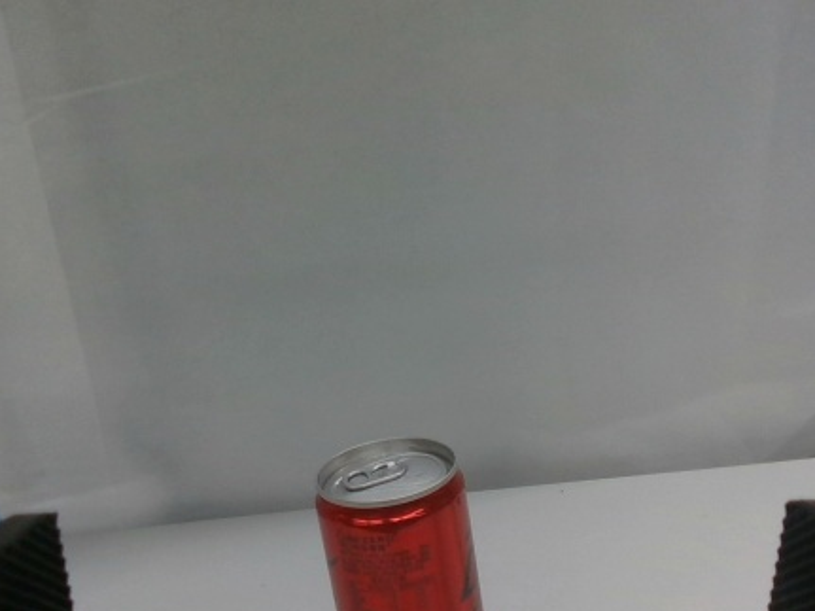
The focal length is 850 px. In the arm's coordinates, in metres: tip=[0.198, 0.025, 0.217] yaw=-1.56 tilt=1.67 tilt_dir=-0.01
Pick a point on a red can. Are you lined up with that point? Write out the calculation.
Red can: pixel (403, 557)
Spot straight below the gripper: below the image
Gap right in the image ≈ -0.013 m
Gap up in the image ≈ 0.156 m
Image right, in the arm's axes = (cos(yaw), sin(yaw)) = (cos(-1.56), sin(-1.56)) = (0.011, -1.000)
Image up, in the arm's axes = (-sin(yaw), cos(yaw)) = (1.000, 0.011)
Move = gap right × image right + gap up × image up = -0.013 × (0.011, -1.000) + 0.156 × (1.000, 0.011) = (0.156, 0.015) m
Target = tip + move = (0.198, 0.025) + (0.156, 0.015) = (0.354, 0.040) m
Distance to move = √(0.156² + 0.015²) = 0.157 m
Lined up (within 0.02 m)? 0.157 ≥ 0.02, so no
